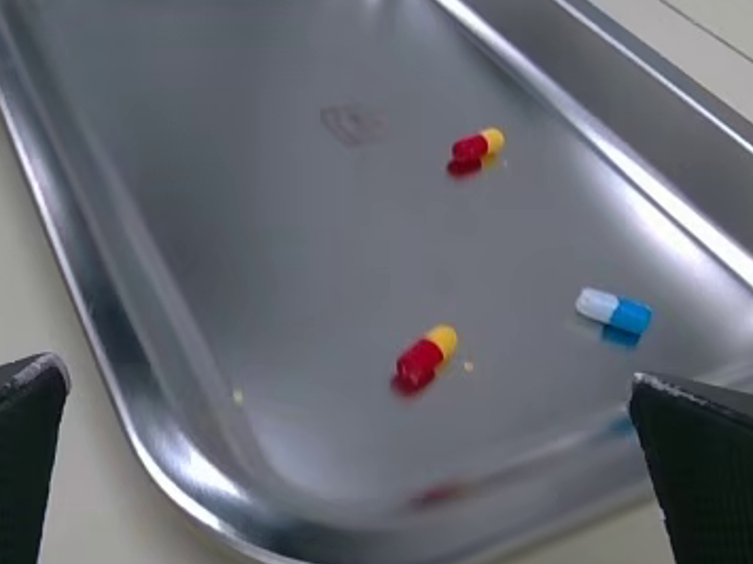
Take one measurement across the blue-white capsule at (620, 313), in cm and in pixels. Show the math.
Actual size: about 1.9 cm
Opposite edges: (577, 299), (648, 322)
Size in pixels = sqrt((648 - 577)^2 + (322 - 299)^2) = 75 px
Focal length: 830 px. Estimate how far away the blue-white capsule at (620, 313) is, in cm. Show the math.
Depth = focal length * actual size / size in pixels = 830 * 1.9 / 75 = 21.0 cm
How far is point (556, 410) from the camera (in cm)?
19.9
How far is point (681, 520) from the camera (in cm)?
9.2
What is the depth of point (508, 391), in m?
0.201
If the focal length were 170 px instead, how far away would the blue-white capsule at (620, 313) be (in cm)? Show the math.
Depth = focal length * actual size / size in pixels = 170 * 1.9 / 75 = 4.3 cm
